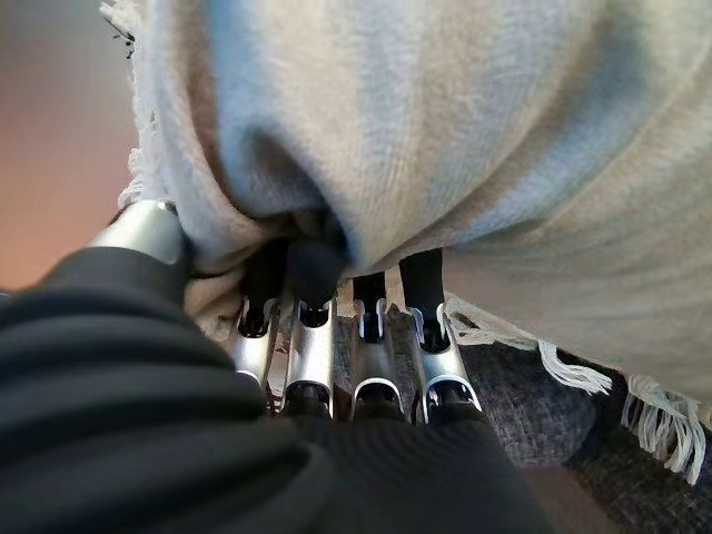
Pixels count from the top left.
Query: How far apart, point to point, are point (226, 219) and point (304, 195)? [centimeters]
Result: 1.7 centimetres.
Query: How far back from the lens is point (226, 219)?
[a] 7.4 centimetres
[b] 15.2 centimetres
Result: [a]
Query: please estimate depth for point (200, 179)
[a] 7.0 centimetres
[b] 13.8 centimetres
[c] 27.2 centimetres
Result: [a]
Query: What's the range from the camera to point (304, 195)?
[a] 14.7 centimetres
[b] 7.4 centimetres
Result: [b]
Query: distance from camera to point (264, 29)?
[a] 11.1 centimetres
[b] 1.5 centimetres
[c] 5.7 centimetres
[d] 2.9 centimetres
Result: [c]
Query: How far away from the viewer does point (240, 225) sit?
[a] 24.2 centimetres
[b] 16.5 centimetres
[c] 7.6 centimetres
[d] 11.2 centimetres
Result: [c]
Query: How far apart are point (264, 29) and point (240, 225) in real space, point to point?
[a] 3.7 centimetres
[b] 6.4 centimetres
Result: [a]
